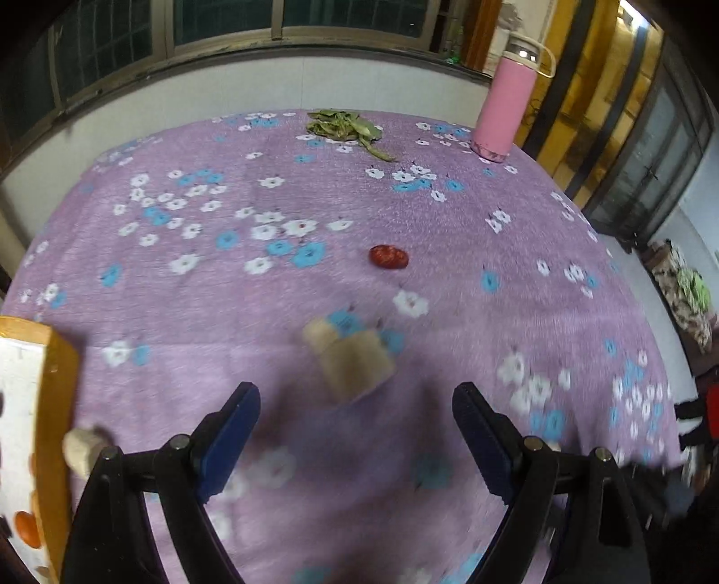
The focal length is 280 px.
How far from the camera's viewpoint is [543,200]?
0.327 meters

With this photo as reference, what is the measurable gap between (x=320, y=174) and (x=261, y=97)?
889 mm

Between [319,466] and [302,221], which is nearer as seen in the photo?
[319,466]

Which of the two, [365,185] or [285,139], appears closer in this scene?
[365,185]

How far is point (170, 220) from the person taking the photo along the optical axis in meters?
0.217

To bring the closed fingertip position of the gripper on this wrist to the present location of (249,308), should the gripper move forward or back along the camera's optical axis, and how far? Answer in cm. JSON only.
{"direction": "forward", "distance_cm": 4.6}

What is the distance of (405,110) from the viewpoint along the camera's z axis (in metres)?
0.925

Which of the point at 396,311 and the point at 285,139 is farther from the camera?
the point at 285,139

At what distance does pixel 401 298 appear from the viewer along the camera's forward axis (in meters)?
0.195

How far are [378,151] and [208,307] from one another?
275mm

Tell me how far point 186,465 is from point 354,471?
0.311 feet

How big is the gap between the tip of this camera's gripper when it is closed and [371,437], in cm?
4.0

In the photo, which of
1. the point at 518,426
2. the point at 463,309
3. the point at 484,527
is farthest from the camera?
the point at 463,309

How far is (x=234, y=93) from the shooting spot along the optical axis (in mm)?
729

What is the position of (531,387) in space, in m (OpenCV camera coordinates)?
(0.130, 0.058, 0.168)

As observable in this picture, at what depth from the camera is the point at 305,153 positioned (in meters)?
0.297

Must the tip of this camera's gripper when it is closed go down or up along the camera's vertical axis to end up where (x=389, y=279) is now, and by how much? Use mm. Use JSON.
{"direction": "up", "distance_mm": 57}

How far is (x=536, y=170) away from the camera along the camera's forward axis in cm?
38.7

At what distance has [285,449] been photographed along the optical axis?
0.133 meters

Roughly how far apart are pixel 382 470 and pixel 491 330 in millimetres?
127

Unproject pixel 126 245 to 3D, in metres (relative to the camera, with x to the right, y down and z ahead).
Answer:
(-0.223, -0.062, 0.196)

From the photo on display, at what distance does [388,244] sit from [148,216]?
0.249 meters

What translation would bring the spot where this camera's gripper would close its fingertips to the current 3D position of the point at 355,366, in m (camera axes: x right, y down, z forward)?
(0.001, -0.006, 0.004)

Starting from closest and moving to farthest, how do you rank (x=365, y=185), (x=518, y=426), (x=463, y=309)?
(x=518, y=426)
(x=463, y=309)
(x=365, y=185)

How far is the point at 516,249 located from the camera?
0.814 feet

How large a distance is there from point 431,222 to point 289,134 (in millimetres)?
247

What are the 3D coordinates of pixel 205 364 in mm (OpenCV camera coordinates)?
(-93, 34, 152)
